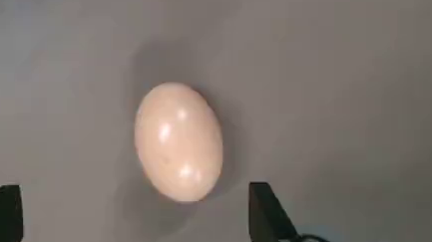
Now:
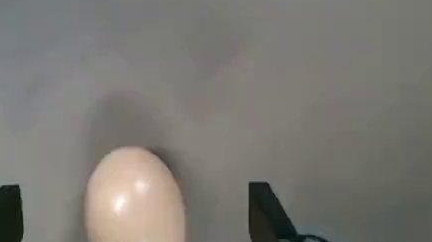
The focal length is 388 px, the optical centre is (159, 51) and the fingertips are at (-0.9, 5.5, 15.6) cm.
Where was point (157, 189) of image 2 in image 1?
[196, 116]
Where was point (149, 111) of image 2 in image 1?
[182, 51]
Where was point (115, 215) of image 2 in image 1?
[161, 137]
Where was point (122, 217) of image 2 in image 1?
[167, 139]
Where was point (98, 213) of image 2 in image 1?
[147, 133]
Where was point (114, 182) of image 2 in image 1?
[159, 109]
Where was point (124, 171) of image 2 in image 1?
[167, 100]
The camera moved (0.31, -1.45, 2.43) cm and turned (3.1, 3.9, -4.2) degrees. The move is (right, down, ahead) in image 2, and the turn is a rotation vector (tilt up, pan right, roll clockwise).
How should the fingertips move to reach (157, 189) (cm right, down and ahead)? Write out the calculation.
In image 1: (196, 116)
Lens distortion: small
Corrected for the turn = (196, 116) rotated by (-3.1, -3.9, 4.2) degrees = (164, 139)
Parallax in y = 139 − 189 = -50 px
Pixels from centre = 139 − 51 = 88 px
Depth = (focal length × move down − pixels from centre × move ahead) / parallax = (388 × (-1.45) − 88 × 2.43) / (-50) = (-562.6 − 213.84) / (-50) = -776.44 / (-50) = 15.5 cm
Right of the camera = (x − centre x) × depth / focal length = (157 − 159) × 15.5 / 388 = -0.1 cm
Down from the camera = (y − centre y) × depth / focal length = (189 − 51) × 15.5 / 388 = 5.5 cm
Offset = (right, down, depth) − fingertips = (-0.1, 5.5, 15.5) − (-0.9, 5.5, 15.6) = (0.8, 0.0, -0.1) cm
Between the fingers? yes
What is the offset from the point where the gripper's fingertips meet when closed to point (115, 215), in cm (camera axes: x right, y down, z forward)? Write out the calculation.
In image 1: (161, 137)
Lens distortion: small
Corrected for the turn = (161, 137) rotated by (-3.1, -3.9, 4.2) degrees = (127, 158)
Parallax in y = 158 − 215 = -57 px
Pixels from centre = 158 − 51 = 107 px
Depth = (focal length × move down − pixels from centre × move ahead) / parallax = (388 × (-1.45) − 107 × 2.43) / (-57) = (-562.6 − 260.01) / (-57) = -822.61 / (-57) = 14.4 cm
Right of the camera = (x − centre x) × depth / focal length = (115 − 159) × 14.4 / 388 = -1.6 cm
Down from the camera = (y − centre y) × depth / focal length = (215 − 51) × 14.4 / 388 = 6.1 cm
Offset = (right, down, depth) − fingertips = (-1.6, 6.1, 14.4) − (-0.9, 5.5, 15.6) = (-0.7, 0.6, -1.2) cm
Between the fingers? yes
